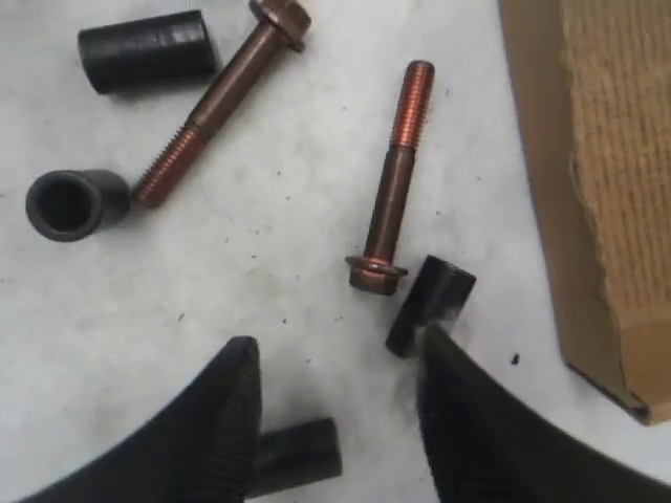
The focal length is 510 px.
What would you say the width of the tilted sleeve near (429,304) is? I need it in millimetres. 18 millimeters
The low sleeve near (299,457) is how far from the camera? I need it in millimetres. 174 millimeters
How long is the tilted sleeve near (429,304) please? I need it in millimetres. 35 millimeters
